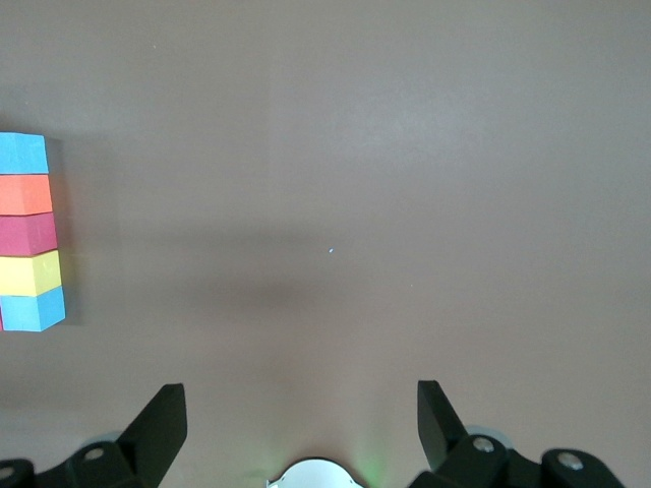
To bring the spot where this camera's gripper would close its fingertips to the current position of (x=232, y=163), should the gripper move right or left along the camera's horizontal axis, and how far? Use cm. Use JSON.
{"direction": "left", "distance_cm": 14.1}

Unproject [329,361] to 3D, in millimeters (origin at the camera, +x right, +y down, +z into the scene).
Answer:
(2, 202, 687)

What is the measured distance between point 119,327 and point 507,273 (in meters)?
0.669

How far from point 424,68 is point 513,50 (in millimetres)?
132

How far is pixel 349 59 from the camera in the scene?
58.9 centimetres

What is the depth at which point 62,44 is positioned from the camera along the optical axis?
593 millimetres

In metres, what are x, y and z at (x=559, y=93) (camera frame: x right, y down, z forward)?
(0.351, -0.231, 0.590)

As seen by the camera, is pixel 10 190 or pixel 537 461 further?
pixel 537 461

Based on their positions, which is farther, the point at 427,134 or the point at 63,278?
the point at 63,278

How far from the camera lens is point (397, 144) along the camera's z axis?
24.08 inches

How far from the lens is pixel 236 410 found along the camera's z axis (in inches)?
28.00

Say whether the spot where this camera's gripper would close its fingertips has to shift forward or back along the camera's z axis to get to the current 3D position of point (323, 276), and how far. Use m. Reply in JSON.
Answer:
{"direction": "forward", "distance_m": 0.493}

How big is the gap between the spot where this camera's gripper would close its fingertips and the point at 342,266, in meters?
0.491

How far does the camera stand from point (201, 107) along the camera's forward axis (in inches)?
23.92

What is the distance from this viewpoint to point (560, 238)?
2.078ft

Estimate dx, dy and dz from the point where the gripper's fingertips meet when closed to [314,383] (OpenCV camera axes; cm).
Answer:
(-1.2, 18.5, 53.3)

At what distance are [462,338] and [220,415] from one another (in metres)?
0.454

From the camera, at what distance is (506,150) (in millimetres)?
609

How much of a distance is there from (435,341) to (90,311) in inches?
23.68

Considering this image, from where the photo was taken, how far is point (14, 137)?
56.7 centimetres

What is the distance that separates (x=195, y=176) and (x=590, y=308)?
68.8cm

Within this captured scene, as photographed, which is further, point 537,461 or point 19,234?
point 537,461

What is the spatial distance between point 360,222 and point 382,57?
25.1cm

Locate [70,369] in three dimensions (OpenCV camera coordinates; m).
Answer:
(-0.465, 0.224, 0.704)

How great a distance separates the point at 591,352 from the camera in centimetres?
67.0
